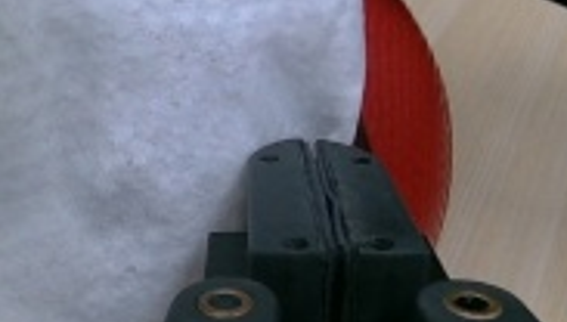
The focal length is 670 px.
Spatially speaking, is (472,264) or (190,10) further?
(472,264)

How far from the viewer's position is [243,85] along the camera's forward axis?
0.12m

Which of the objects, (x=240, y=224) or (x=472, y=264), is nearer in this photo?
(x=240, y=224)

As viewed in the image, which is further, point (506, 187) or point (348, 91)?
point (506, 187)

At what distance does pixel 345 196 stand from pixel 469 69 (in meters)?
0.26

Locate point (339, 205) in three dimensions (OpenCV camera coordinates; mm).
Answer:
(7, 6, 92)

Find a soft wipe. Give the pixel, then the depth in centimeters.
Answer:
(140, 88), 12.4 centimeters

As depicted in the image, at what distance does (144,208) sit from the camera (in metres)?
0.11

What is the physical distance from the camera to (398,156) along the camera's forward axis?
147mm

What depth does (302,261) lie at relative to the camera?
3.17 inches

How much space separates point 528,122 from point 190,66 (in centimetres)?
22.5

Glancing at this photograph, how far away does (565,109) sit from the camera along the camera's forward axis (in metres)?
0.32

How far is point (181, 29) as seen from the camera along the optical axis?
12.4 cm

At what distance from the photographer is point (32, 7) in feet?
0.39

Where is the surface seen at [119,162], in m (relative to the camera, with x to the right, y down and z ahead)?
(-0.031, 0.000, 0.125)

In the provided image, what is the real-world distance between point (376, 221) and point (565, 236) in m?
0.20

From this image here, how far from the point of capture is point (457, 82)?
322mm
